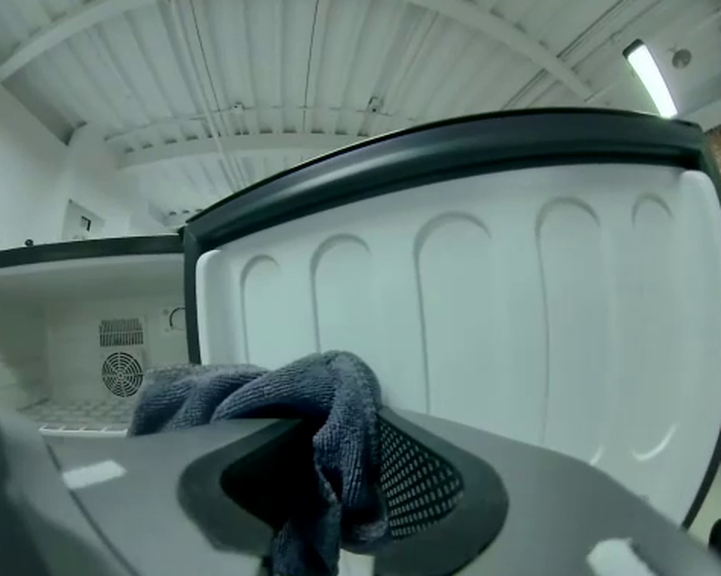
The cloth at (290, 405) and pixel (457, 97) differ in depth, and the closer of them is the cloth at (290, 405).
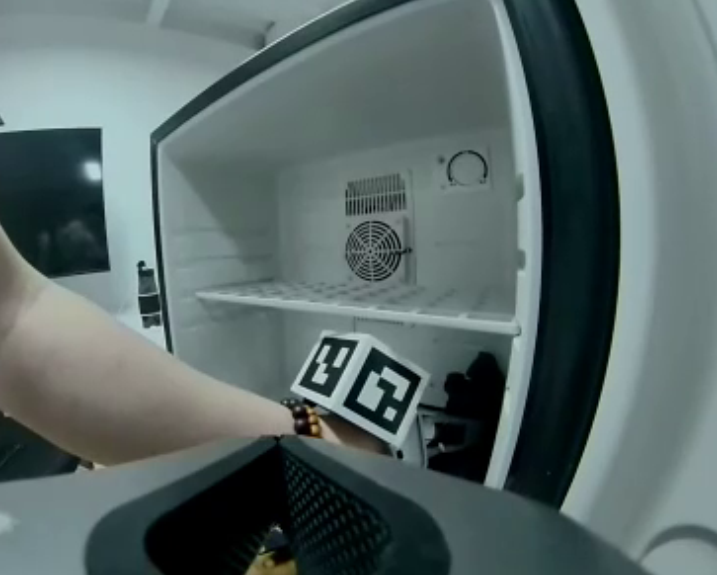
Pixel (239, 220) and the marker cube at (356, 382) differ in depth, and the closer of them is the marker cube at (356, 382).
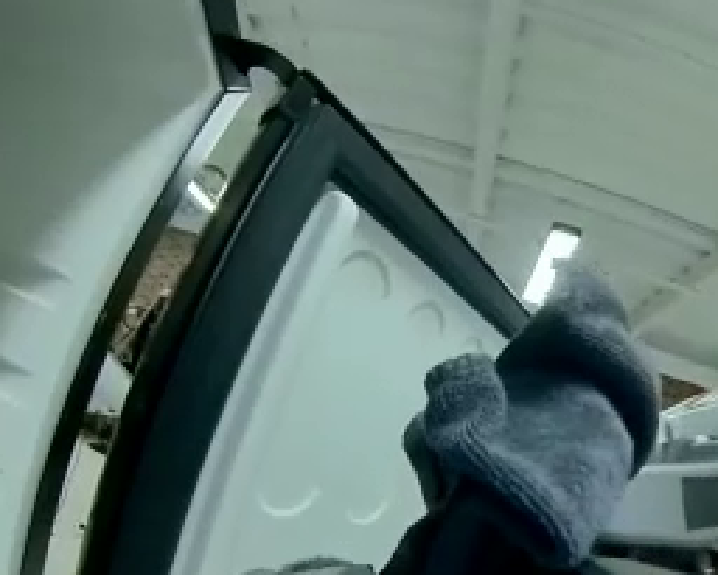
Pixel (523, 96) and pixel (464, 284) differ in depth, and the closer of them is pixel (464, 284).
